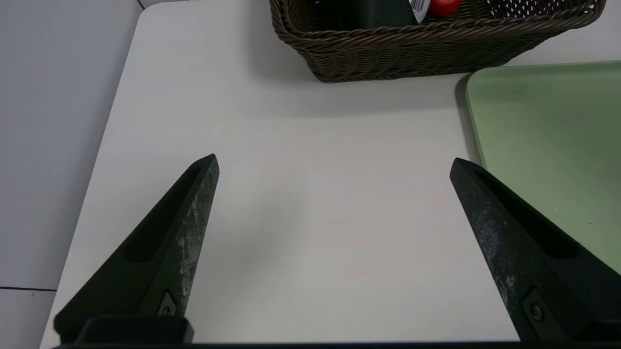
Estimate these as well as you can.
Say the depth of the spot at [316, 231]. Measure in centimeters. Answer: 30.8
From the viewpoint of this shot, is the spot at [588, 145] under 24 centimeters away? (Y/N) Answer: N
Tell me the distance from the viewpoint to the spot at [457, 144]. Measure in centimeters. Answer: 33.5
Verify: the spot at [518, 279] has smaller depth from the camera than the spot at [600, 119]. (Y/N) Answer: Y
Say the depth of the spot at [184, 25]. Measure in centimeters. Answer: 44.3
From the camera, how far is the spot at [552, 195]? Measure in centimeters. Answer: 30.3
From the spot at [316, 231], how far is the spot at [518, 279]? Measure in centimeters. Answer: 23.2
